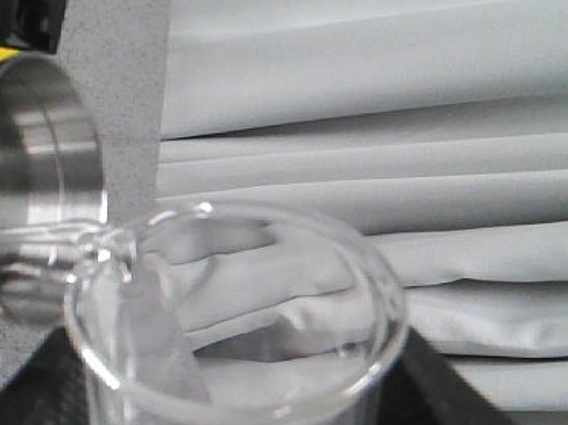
Of the point at 303,11 and the point at 23,381, the one in front from the camera's view is the point at 23,381.
The segment joining the point at 23,381 and the point at 280,294 has a length of 0.050 m.
The camera sees the point at 280,294 at a depth of 0.132 m.
Going straight from the point at 303,11 to the point at 430,184 covers 0.215 m.
When the point at 95,269 and the point at 430,184 are compared by distance to the camera, the closer is the point at 95,269.
The segment joining the point at 311,142 and the point at 417,22 has a length of 0.135 m.
The point at 417,22 sits 0.635 m from the camera.
The range from the camera to the point at 311,142 is 0.652 m.
